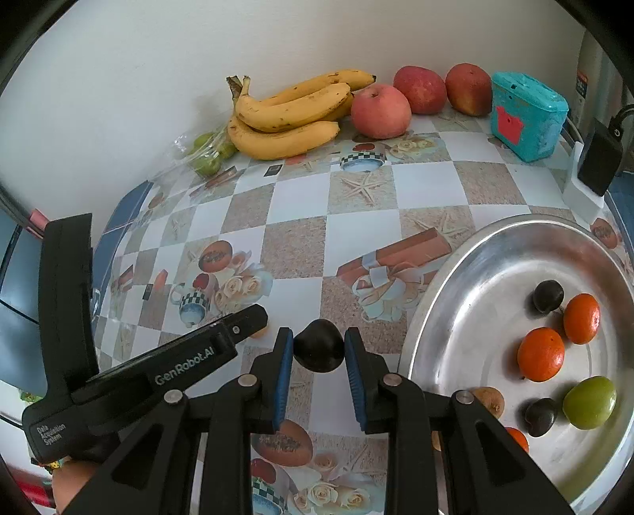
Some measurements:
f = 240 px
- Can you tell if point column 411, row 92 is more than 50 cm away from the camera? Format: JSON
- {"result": false}
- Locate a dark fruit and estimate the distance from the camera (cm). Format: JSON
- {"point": [317, 351], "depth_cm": 12}
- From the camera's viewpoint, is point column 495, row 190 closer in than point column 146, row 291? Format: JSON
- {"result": true}
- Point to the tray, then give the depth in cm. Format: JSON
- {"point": [447, 293], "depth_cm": 14}
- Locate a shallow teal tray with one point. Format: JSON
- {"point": null}
